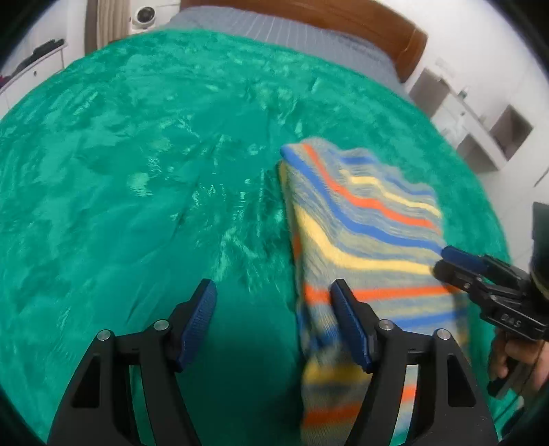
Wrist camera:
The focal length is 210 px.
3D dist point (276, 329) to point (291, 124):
0.21 m
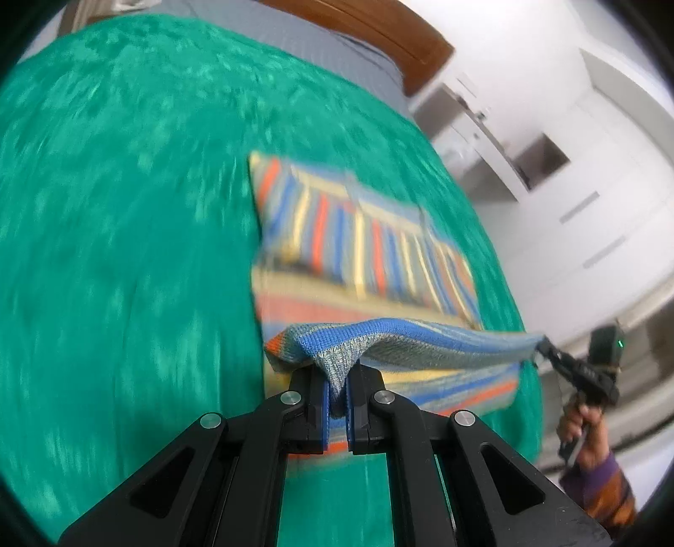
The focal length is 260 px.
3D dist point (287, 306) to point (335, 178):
0.22 m
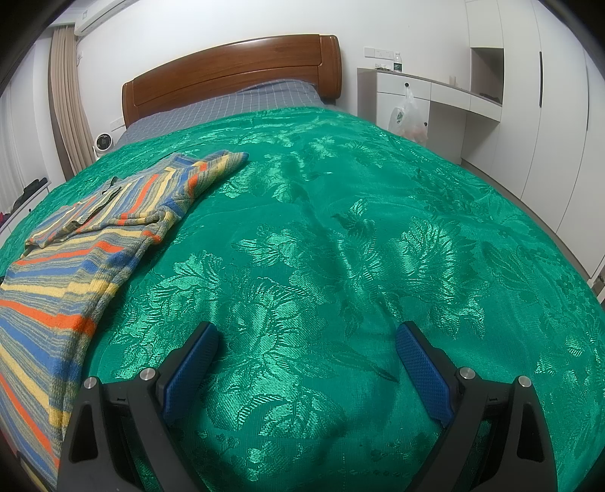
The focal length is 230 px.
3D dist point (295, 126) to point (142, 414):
0.49 m
